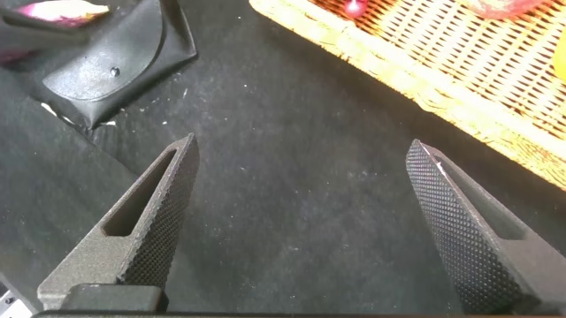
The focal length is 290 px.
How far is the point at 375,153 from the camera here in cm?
26.2

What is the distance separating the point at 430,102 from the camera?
0.765 feet

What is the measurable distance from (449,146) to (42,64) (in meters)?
0.482

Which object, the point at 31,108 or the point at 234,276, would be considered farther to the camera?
the point at 31,108

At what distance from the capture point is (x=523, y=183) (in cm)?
23.1

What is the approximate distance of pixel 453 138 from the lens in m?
0.245

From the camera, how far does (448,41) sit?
246mm

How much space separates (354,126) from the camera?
0.877 feet

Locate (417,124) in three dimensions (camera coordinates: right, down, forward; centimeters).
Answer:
(12.1, -3.4, 25.3)

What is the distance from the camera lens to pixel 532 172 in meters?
0.230

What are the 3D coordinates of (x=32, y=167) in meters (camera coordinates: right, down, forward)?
(-0.322, 0.007, 0.368)

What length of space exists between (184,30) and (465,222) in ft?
1.061

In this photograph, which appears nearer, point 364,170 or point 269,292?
point 364,170

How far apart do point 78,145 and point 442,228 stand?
0.397m

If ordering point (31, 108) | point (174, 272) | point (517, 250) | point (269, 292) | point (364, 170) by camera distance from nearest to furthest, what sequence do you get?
point (517, 250)
point (364, 170)
point (269, 292)
point (174, 272)
point (31, 108)

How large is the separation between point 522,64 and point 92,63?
1.333 ft

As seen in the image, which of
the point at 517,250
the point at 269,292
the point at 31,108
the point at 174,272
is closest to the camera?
the point at 517,250

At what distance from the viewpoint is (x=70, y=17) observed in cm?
33.1

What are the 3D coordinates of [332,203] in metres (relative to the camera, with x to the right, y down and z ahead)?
(0.048, 0.039, 0.271)

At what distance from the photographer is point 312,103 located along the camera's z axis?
0.278 metres

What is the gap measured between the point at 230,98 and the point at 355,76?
128 millimetres

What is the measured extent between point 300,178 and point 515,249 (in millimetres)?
215
